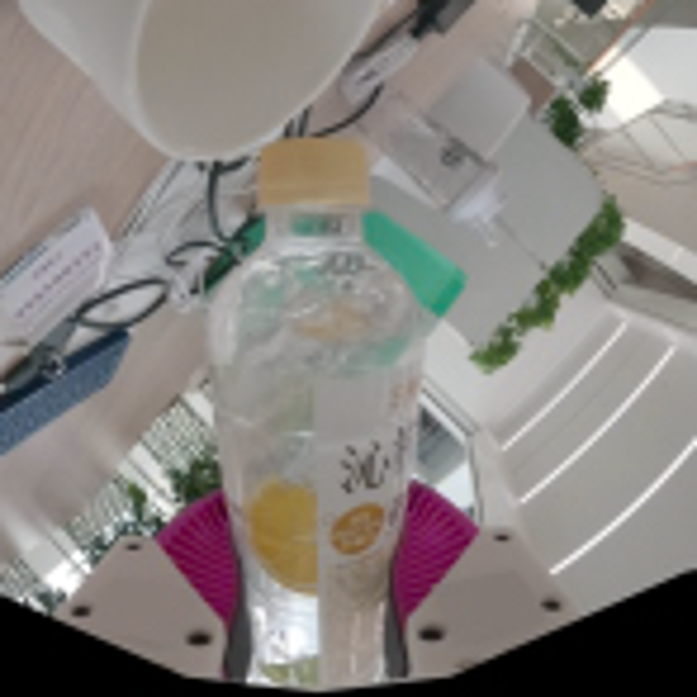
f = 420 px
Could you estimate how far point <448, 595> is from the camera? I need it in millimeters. 82 millimeters
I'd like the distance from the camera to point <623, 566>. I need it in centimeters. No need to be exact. 377 centimeters
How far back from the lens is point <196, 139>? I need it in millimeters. 97 millimeters
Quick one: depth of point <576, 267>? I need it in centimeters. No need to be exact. 275 centimeters
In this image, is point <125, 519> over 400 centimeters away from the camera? no
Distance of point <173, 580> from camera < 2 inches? no
